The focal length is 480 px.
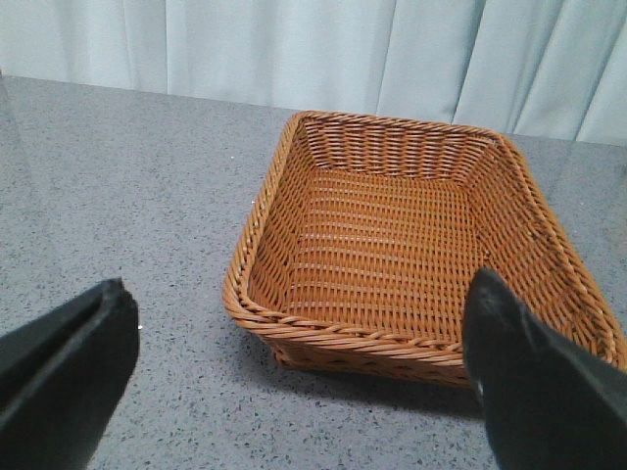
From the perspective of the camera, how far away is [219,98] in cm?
72.9

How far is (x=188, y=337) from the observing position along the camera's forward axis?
339 mm

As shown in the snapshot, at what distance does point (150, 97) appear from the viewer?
71.5cm

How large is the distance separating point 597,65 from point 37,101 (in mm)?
776

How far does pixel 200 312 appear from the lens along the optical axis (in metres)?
0.359

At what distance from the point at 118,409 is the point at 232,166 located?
0.320 m

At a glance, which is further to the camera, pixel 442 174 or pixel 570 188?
pixel 570 188

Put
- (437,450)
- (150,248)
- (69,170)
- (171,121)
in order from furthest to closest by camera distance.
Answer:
(171,121) → (69,170) → (150,248) → (437,450)

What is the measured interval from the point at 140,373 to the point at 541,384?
28.6 centimetres

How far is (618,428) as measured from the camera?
0.064 meters

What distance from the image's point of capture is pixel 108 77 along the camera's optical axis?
72.2 centimetres

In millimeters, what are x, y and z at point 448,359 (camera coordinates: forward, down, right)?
(260, 79, 72)

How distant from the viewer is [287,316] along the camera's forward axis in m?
0.270

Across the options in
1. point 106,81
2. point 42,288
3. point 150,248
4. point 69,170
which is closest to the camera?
point 42,288

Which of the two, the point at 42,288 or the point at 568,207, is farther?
the point at 568,207

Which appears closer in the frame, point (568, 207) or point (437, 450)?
point (437, 450)

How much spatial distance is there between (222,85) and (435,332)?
511 millimetres

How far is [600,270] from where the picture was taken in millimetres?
448

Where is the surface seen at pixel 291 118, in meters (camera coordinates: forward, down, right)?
(0.525, -0.103, -0.025)

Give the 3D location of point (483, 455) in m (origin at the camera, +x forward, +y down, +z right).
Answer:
(0.285, 0.143, 0.099)

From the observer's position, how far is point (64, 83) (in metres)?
0.730

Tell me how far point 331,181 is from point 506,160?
18.0 centimetres

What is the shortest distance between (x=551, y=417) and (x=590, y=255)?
1.494ft
